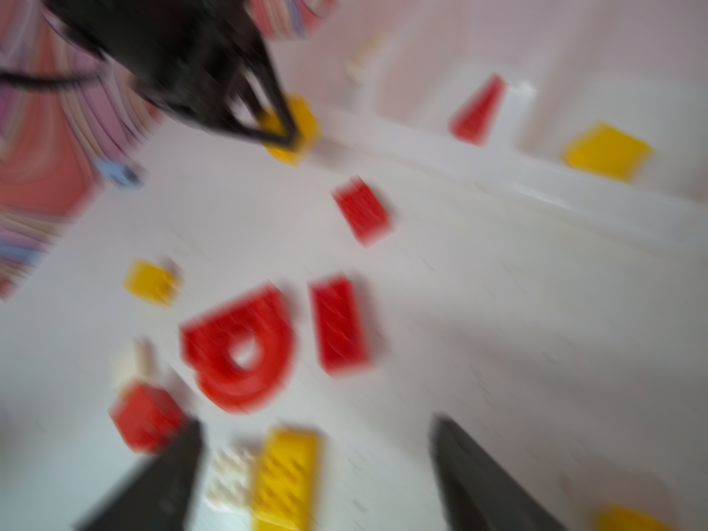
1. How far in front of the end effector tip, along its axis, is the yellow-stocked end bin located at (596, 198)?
The fingertips would draw level with the yellow-stocked end bin located at (596, 198) after a forward move of 12.2 cm.
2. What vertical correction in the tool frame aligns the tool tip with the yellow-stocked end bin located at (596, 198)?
Seen from the wrist camera, the yellow-stocked end bin located at (596, 198) sits off the gripper axis vertically, at 4.0 cm up.
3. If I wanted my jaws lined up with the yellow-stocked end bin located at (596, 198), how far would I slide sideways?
The left/right displacement of the yellow-stocked end bin located at (596, 198) relative to the tool tip is 17.3 cm right.
